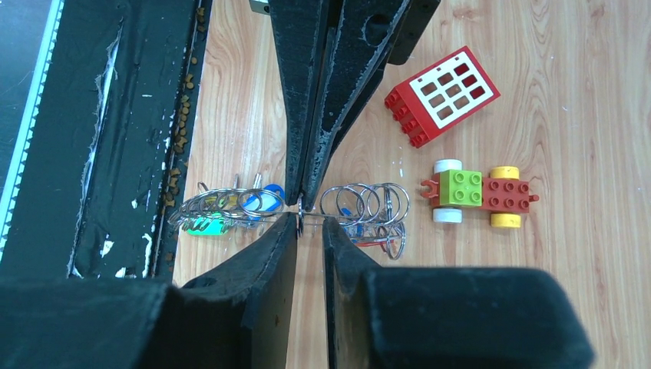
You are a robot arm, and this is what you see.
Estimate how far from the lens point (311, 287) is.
~31.2 cm

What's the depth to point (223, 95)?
~32.9 cm

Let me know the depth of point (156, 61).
~32.4 cm

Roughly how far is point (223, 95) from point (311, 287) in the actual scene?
~20.7 cm

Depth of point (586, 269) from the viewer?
~35.5 cm

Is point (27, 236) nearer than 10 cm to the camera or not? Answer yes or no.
no

